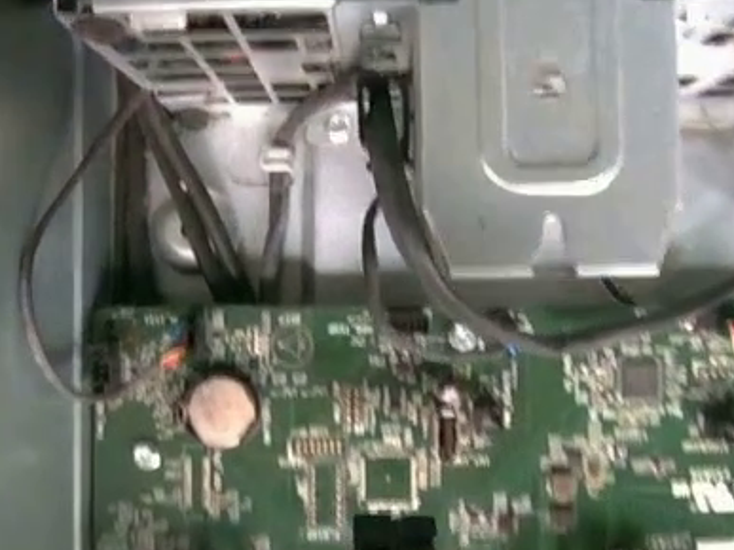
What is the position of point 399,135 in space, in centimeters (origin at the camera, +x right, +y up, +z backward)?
(0.7, 3.0, -16.1)

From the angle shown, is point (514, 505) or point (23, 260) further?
point (514, 505)

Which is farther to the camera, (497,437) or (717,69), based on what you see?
(497,437)

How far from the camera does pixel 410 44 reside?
0.503 ft

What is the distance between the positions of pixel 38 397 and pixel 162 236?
0.217 feet

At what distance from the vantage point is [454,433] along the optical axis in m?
0.21

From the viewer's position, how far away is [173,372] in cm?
22.4

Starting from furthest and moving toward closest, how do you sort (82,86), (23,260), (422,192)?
(82,86) > (23,260) > (422,192)

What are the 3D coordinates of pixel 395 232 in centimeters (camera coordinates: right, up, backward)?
(0.6, 0.9, -15.5)

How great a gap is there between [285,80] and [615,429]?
13.8 cm

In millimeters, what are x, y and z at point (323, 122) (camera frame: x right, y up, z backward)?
(-14, 48, -234)

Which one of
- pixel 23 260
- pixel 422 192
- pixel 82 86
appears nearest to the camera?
pixel 422 192

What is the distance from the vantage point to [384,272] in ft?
0.78

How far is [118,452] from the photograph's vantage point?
225 mm

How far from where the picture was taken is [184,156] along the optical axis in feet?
0.76

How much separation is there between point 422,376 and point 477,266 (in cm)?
8.7

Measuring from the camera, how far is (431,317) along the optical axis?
0.22 m

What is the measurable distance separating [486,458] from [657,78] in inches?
4.88

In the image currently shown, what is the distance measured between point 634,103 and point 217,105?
0.429 ft

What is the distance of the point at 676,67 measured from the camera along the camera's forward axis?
142 mm

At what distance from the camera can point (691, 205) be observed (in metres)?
0.24

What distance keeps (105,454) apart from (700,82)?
203 millimetres
